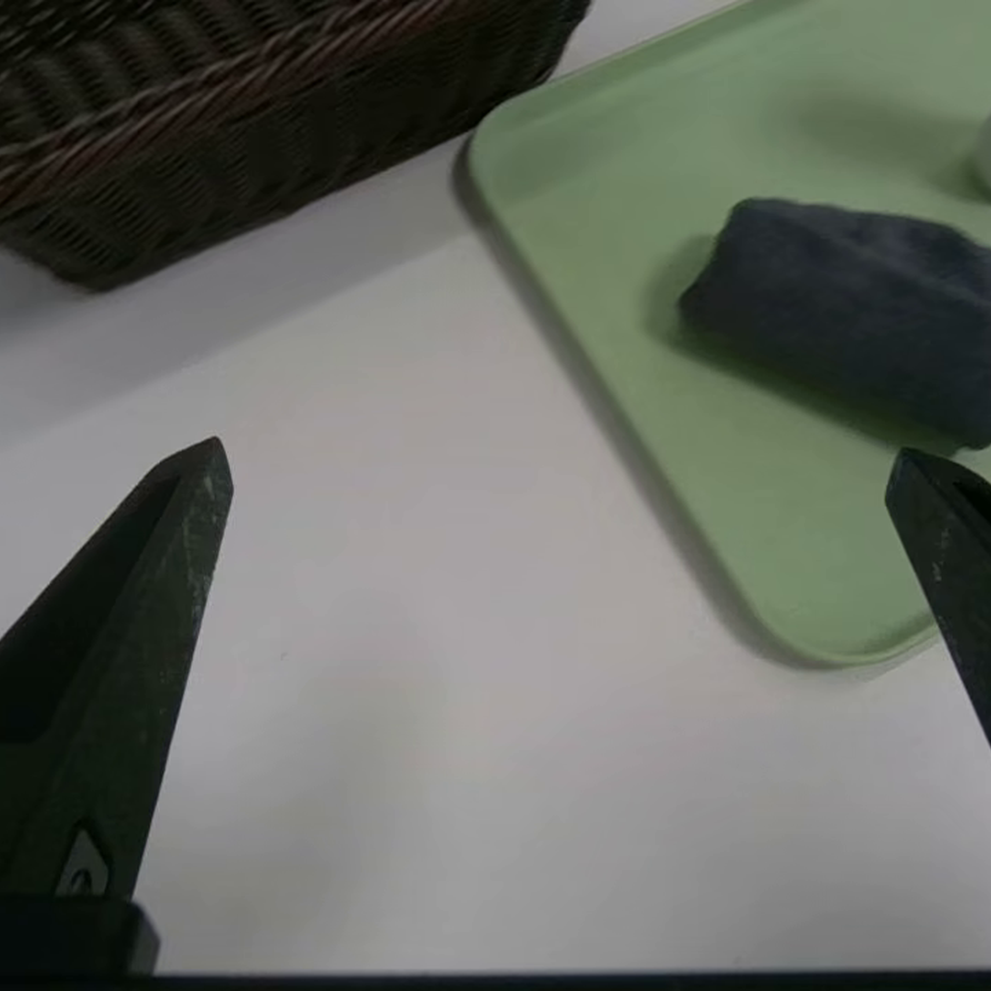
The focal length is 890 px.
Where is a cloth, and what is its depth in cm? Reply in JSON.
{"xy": [869, 311], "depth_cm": 29.0}
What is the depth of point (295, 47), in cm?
27.7
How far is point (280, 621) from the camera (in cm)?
31.2
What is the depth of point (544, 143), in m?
0.383
